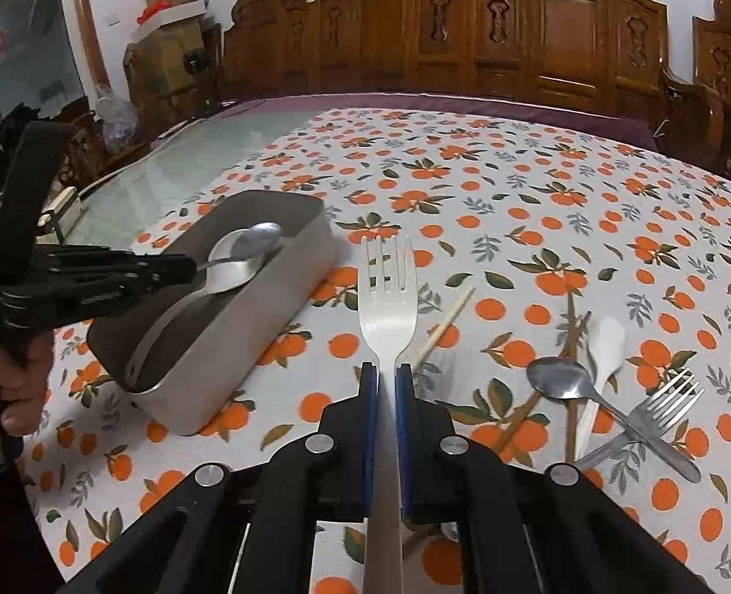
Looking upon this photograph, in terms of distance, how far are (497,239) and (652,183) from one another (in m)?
0.282

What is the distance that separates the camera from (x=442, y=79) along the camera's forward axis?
42.69 inches

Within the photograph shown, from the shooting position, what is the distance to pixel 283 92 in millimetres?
1493

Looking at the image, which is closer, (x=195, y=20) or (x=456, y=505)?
(x=456, y=505)

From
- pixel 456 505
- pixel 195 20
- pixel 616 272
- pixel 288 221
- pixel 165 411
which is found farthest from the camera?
pixel 195 20

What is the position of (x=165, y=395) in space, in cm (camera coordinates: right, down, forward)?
(-11.5, 5.6, 17.4)

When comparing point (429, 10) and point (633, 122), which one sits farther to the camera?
point (429, 10)

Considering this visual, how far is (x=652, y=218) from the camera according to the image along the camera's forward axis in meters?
0.283

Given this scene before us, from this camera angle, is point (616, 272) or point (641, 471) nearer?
point (641, 471)

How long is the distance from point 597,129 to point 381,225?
0.850 m

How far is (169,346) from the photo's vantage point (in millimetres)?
260

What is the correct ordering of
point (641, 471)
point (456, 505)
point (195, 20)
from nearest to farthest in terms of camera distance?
1. point (456, 505)
2. point (641, 471)
3. point (195, 20)

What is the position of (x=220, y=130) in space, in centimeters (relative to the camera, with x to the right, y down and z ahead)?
(-37.7, -42.1, 77.9)

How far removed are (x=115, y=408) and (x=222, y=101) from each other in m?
2.017

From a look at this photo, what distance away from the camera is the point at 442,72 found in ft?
3.512

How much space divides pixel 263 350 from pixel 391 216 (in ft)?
0.602

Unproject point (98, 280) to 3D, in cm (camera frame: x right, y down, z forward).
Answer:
(-13.6, -0.7, 14.2)

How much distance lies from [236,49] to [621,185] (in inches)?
78.39

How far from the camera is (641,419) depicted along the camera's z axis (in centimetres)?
15.5

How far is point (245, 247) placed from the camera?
0.943 ft

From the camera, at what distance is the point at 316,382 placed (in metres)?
0.221

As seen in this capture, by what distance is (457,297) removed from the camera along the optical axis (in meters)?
0.253

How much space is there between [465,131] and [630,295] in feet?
1.254
